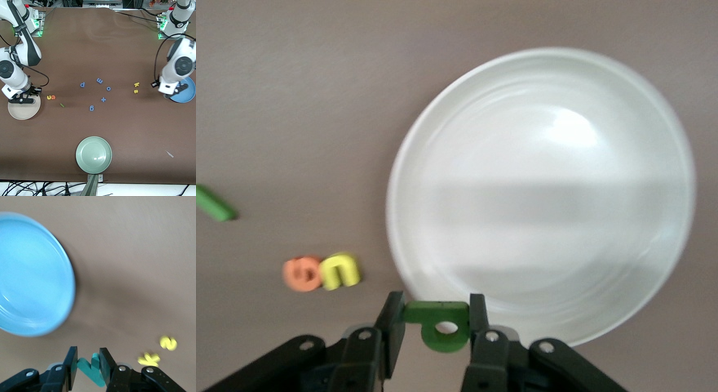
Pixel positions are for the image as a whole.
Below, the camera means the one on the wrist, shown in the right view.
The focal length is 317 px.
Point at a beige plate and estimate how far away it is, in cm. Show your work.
Position in the image: (539, 196)
Edges: (406, 135), (682, 248)
Span in pixels = √((682 − 406)² + (248 − 135)²) = 298 px
Real span ≈ 20.2 cm
Distance = focal length × real span / span in pixels = 317 × 20.2 / 298 = 21.5 cm
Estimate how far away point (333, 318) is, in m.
0.237
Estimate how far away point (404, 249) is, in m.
0.204
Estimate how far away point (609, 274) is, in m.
0.229
